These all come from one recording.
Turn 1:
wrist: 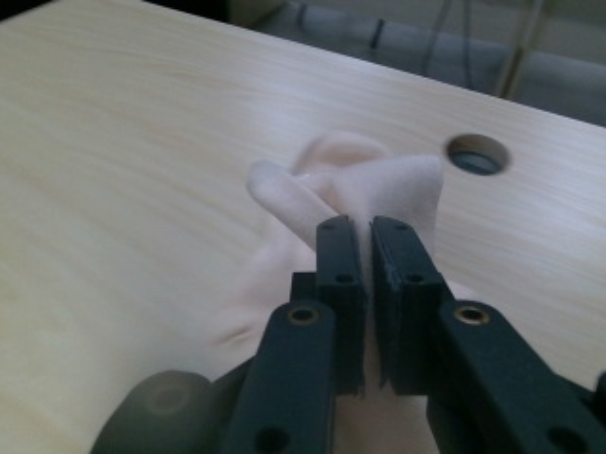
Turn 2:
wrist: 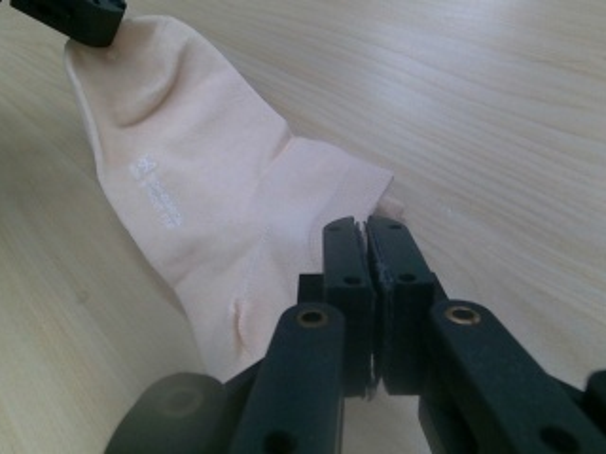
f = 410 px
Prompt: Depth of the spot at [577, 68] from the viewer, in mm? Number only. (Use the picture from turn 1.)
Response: 1587

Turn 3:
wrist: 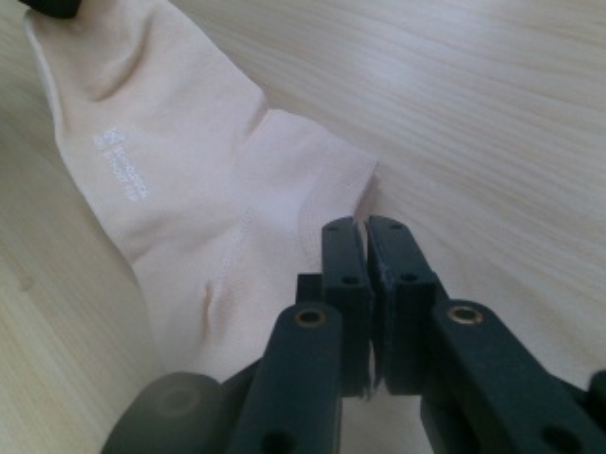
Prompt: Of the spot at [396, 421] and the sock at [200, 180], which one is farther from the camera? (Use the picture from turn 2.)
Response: sock at [200, 180]

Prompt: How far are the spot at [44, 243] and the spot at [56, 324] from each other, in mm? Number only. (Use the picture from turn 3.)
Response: 41

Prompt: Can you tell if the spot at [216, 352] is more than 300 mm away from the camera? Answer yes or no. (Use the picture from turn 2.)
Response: No

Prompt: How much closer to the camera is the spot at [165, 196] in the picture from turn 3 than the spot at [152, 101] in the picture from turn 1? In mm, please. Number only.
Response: 193

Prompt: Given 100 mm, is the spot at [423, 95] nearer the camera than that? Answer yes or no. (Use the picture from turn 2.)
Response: No

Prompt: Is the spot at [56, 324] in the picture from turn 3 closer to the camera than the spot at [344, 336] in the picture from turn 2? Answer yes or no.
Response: No

